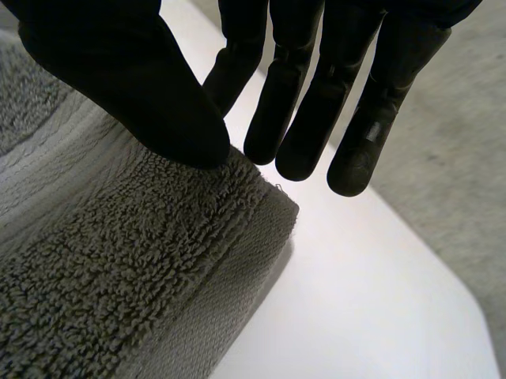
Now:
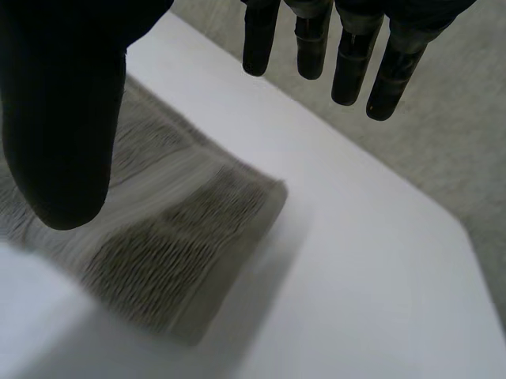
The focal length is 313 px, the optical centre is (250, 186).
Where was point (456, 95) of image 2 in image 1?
[499, 161]
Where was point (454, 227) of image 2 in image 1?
[470, 306]
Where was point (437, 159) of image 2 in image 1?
[464, 226]
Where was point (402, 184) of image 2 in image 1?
[420, 246]
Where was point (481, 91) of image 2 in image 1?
out of view
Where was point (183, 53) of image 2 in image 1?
[207, 60]
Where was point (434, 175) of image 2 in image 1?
[456, 243]
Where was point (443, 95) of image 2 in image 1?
[483, 159]
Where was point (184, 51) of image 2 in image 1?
[209, 59]
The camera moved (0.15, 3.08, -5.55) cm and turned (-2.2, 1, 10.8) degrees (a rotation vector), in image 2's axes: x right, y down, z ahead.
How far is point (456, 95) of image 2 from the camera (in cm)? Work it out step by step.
Match in image 1: (499, 161)
Lens distortion: small
Corrected for the turn = (499, 161) rotated by (2.2, -1, -10.8) degrees = (482, 104)
Disparity in x = 482 - 456 = 26 px
Pixels from centre = 482 - 250 = 232 px
Depth = (focal length * move right - pixels from centre * move ahead) / disparity = (313 * 0.15 - 232 * (-5.55)) / 26 = (46.95 - (-1287.6)) / 26 = 1334.55 / 26 = 51.3 cm
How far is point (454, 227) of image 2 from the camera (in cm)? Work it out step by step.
Match in image 1: (470, 306)
Lens distortion: small
Corrected for the turn = (470, 306) rotated by (2.2, -1, -10.8) degrees = (477, 250)
Disparity in x = 477 - 454 = 23 px
Pixels from centre = 477 - 250 = 227 px
Depth = (focal length * move right - pixels from centre * move ahead) / disparity = (313 * 0.15 - 227 * (-5.55)) / 23 = (46.95 - (-1259.85)) / 23 = 1306.8 / 23 = 56.8 cm
